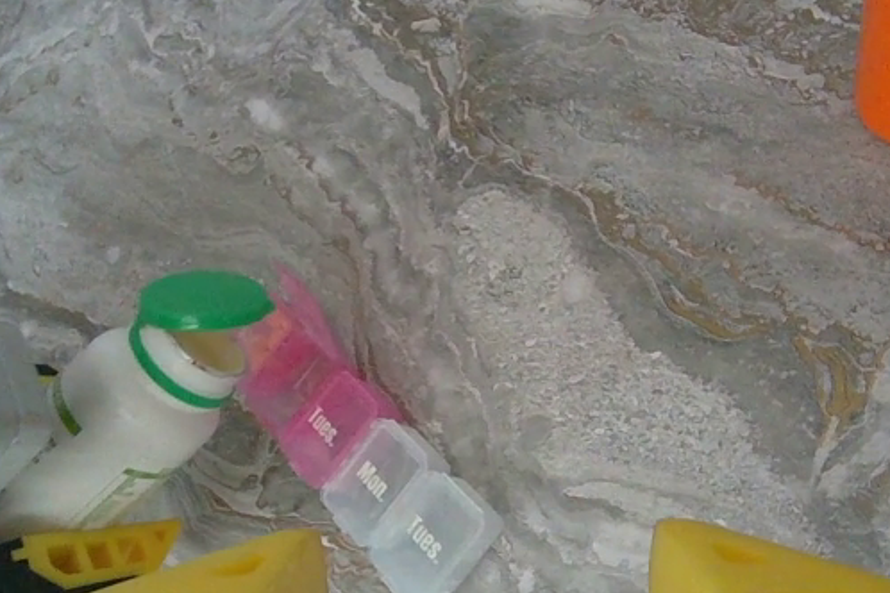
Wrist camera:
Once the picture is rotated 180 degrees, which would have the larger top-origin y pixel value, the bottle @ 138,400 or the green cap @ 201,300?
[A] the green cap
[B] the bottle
A
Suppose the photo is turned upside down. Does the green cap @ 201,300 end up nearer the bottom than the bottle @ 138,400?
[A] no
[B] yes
B
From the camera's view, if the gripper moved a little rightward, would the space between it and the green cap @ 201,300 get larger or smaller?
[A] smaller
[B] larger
B
